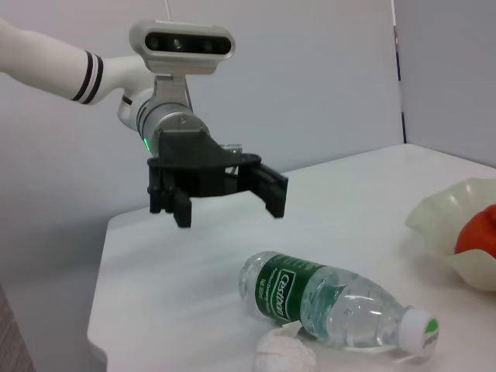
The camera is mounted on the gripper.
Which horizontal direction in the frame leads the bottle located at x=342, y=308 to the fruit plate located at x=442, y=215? right
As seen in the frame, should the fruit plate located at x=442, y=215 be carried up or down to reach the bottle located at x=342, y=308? down
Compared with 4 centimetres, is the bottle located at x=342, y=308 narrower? Nope.
